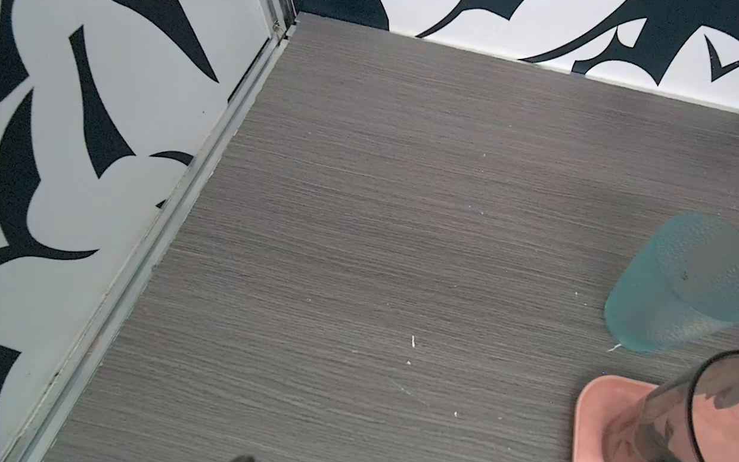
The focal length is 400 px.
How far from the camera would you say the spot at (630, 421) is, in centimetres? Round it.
~24 cm.
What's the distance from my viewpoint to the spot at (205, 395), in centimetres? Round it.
~35 cm.
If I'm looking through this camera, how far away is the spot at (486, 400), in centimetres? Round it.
~32 cm.
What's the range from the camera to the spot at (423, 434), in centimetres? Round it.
~31 cm.
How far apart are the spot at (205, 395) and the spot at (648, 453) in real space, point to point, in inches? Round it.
~13 in.
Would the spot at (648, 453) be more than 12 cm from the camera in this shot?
Yes.
